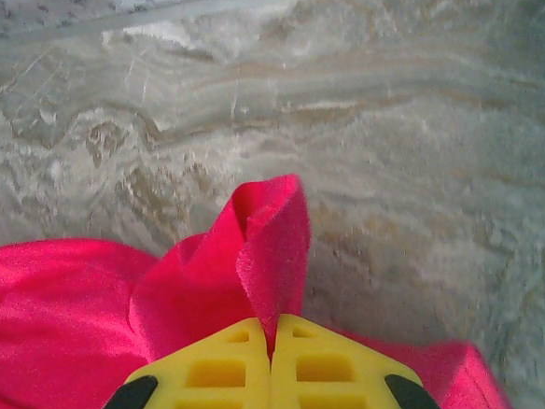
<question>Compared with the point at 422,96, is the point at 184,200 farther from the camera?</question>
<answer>Yep</answer>
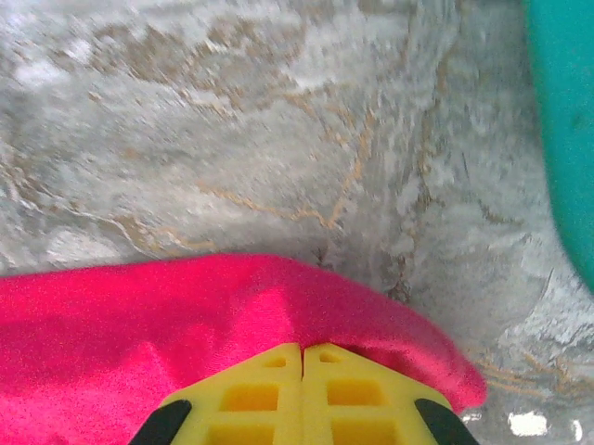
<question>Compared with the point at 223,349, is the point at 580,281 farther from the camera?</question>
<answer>Nope</answer>
